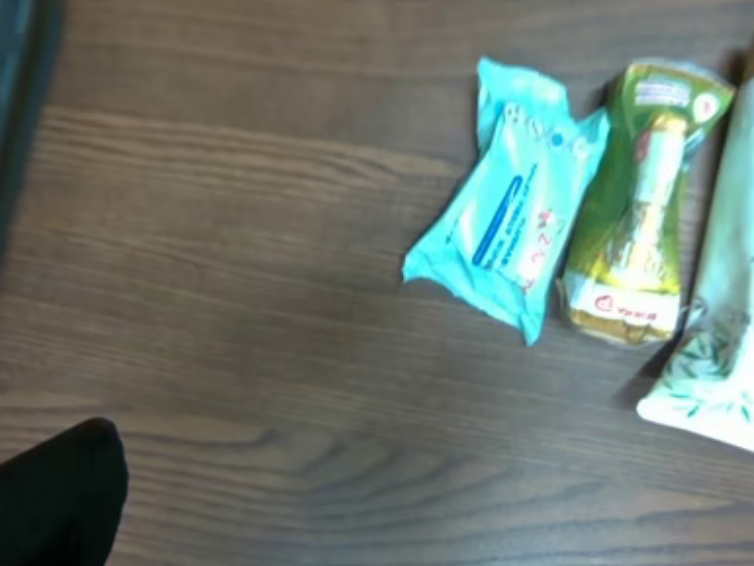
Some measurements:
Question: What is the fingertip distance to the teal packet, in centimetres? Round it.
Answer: roughly 23 cm

